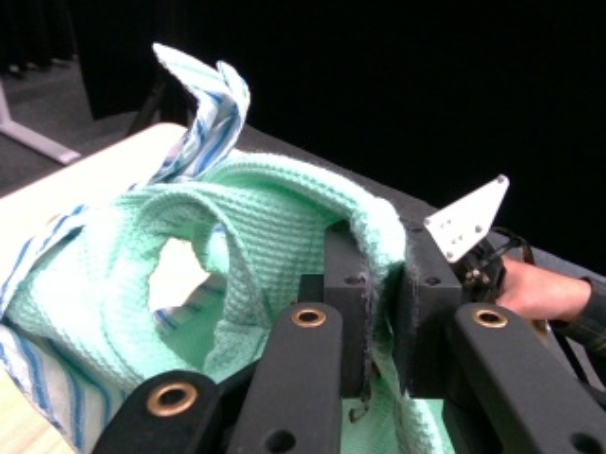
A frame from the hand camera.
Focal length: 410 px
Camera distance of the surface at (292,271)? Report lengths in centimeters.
roughly 12.6 centimeters
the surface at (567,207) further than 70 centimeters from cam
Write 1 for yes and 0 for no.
1
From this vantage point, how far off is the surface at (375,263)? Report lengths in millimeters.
roughly 90 millimeters
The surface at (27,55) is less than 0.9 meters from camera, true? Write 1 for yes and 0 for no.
0
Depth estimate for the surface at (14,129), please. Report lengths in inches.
roughly 64.1 inches
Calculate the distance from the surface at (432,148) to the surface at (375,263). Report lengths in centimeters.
roughly 114.4 centimeters
